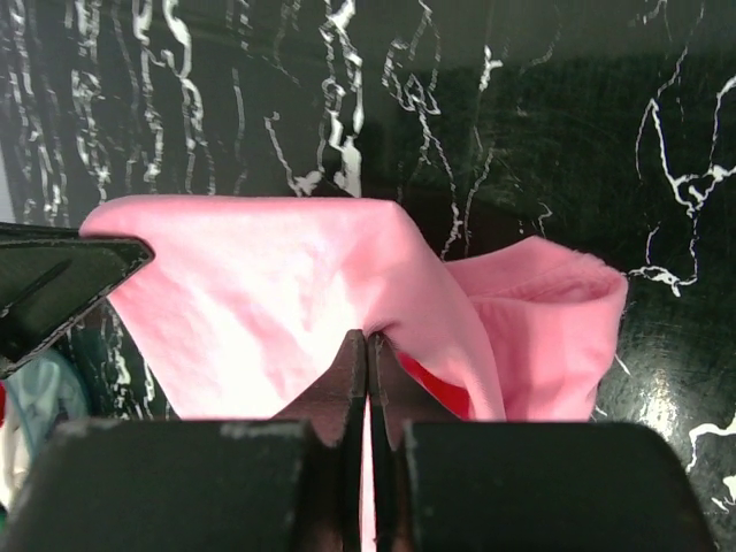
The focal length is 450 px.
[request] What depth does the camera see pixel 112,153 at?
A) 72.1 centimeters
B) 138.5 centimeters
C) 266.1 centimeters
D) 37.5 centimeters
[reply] D
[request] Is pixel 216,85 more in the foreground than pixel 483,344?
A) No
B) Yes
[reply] A
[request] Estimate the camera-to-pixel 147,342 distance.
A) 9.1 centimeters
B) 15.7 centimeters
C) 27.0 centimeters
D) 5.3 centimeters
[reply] C
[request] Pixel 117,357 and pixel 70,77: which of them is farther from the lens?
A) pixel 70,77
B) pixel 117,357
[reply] B
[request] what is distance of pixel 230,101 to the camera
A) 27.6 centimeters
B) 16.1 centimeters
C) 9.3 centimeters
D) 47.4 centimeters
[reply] A
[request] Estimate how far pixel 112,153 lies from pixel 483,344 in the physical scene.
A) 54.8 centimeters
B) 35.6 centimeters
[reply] B
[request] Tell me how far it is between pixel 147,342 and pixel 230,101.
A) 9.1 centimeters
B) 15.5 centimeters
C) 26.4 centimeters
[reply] B
